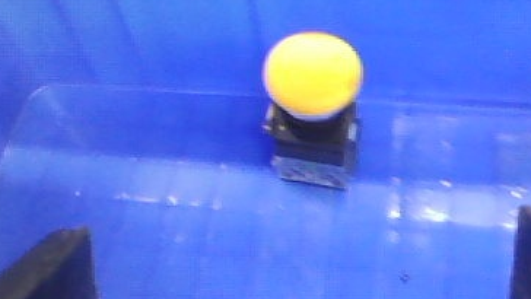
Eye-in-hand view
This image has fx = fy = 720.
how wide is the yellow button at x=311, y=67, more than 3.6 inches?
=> nope
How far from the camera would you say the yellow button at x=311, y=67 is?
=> Roughly 11.2 inches.
